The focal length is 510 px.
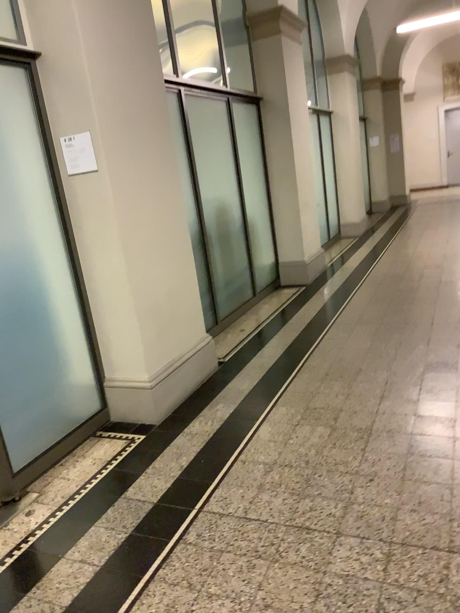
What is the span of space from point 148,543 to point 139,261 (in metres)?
1.57

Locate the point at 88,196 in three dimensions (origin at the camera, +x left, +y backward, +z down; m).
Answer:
(0.79, -2.89, -0.59)

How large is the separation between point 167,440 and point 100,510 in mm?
628

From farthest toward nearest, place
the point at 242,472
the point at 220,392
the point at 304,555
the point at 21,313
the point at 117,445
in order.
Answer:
the point at 220,392 > the point at 117,445 > the point at 21,313 > the point at 242,472 > the point at 304,555

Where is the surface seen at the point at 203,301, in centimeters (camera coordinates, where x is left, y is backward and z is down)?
(20, -413, 2)

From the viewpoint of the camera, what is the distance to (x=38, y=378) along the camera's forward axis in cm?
275

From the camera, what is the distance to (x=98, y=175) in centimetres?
284

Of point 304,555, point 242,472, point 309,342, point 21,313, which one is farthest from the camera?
point 309,342

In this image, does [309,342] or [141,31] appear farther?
[309,342]

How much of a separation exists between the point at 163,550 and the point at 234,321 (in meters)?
2.96

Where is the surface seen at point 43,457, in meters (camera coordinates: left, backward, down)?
(1.00, -2.75, 0.85)

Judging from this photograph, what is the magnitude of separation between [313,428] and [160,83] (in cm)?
234

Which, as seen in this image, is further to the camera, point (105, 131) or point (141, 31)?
point (141, 31)

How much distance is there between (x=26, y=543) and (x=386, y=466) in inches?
63.6

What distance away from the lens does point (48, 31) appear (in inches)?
108

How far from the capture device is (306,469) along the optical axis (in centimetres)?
243

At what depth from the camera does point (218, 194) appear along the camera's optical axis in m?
4.80

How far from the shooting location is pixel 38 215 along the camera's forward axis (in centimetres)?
284

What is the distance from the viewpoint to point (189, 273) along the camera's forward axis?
11.8 ft

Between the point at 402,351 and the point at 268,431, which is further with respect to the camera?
the point at 402,351

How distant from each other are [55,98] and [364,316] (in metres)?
3.05

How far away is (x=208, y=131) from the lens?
4.72 m

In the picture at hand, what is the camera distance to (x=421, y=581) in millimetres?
1705
